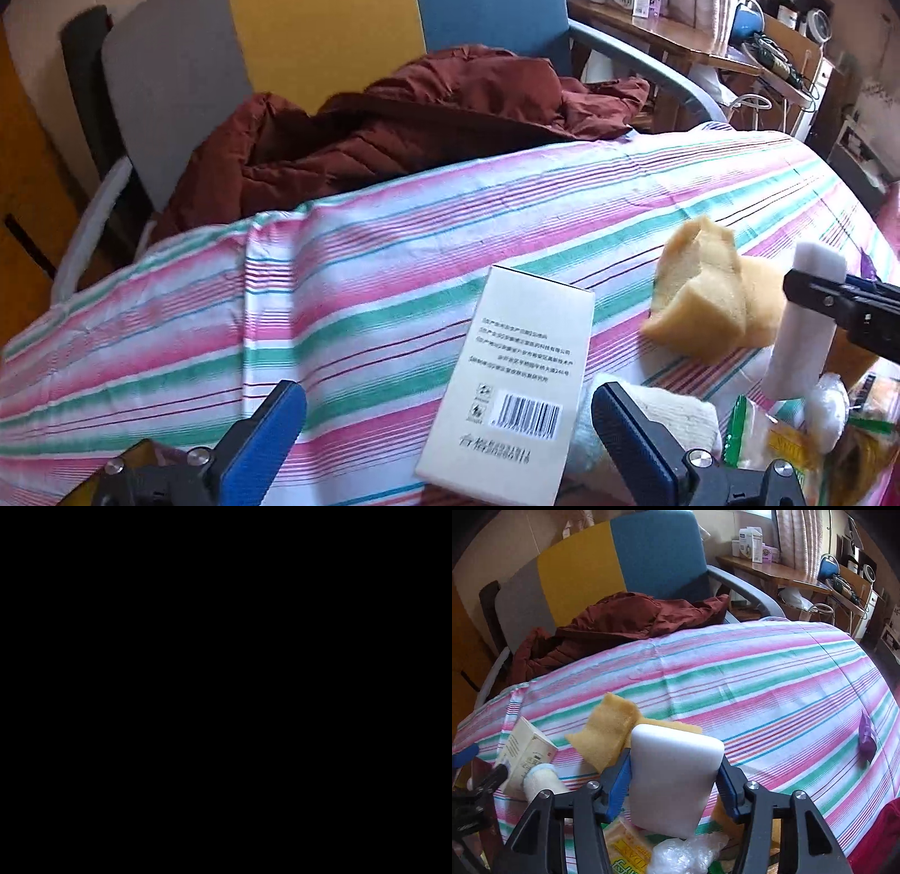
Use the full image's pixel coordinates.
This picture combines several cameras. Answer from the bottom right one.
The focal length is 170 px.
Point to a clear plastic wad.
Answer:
[685, 854]

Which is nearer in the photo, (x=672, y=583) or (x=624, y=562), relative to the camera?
(x=624, y=562)

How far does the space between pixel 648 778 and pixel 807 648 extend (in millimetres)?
341

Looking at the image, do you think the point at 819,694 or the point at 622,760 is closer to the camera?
the point at 622,760

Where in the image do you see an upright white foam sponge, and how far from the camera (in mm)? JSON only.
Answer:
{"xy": [673, 779], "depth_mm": 100}

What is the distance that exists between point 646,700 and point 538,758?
162 mm

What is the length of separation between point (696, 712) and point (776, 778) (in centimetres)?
11.8

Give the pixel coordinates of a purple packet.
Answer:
[866,737]

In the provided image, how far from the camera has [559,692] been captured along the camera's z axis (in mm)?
248

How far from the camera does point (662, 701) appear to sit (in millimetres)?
212

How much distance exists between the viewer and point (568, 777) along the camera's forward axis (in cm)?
16.9

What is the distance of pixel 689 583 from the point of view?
621 mm

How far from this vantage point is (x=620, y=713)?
0.506 ft

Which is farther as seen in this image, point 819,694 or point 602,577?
point 602,577

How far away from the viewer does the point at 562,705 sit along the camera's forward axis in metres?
0.230

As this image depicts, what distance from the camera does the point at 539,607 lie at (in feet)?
1.741

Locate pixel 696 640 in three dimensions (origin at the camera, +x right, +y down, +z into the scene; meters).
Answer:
(0.040, -0.107, 0.269)

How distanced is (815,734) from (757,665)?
0.427 ft

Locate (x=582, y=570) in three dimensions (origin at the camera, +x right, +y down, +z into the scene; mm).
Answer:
(-382, -573, 484)

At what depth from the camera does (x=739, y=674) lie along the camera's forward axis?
0.724 ft
